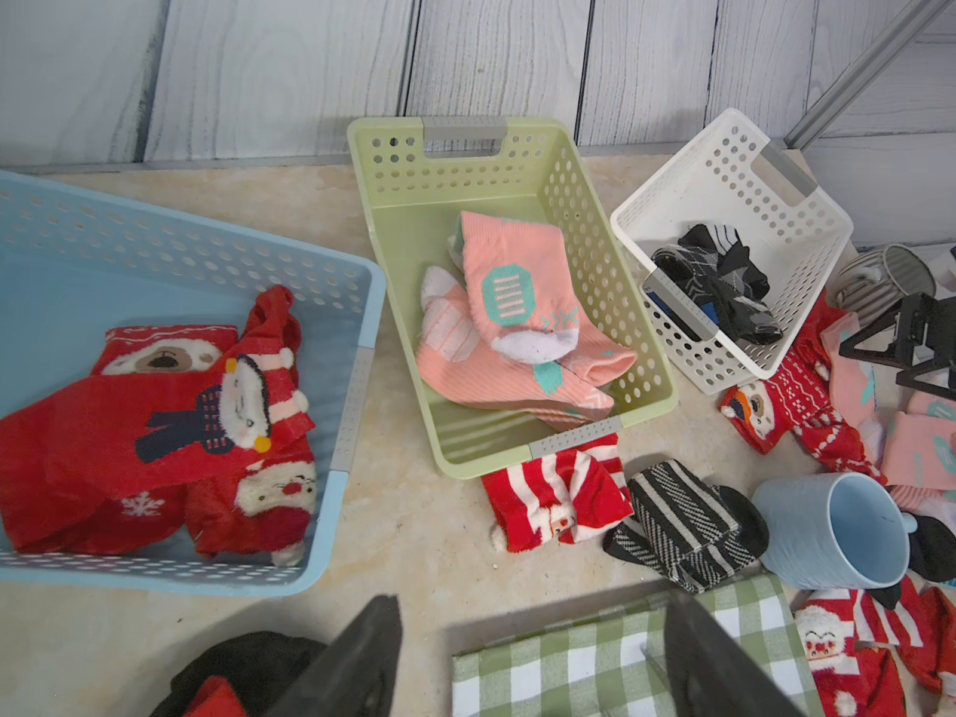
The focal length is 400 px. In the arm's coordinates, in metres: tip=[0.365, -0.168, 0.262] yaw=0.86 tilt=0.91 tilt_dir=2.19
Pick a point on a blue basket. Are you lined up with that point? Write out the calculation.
Blue basket: pixel (363, 349)
Going straight down, the gripper lands at: (431, 575)
Offset right in the image ≈ -0.063 m
Offset up in the image ≈ 0.133 m
Image right, in the arm's axes = (cos(yaw), sin(yaw)) = (cos(0.86), sin(0.86)) = (0.652, 0.758)
Image up, in the arm's axes = (-sin(yaw), cos(yaw)) = (-0.758, 0.652)
Move = offset right * image right + offset up * image up = -0.063 * (0.652, 0.758) + 0.133 * (-0.758, 0.652) = (-0.142, 0.039) m
Goal = tip + move = (0.365, -0.168) + (-0.142, 0.039) = (0.223, -0.129) m
Distance to move = sqrt((-0.142)^2 + 0.039^2) = 0.147 m
Lined up (within 0.02 m)? 0.147 >= 0.02, so no
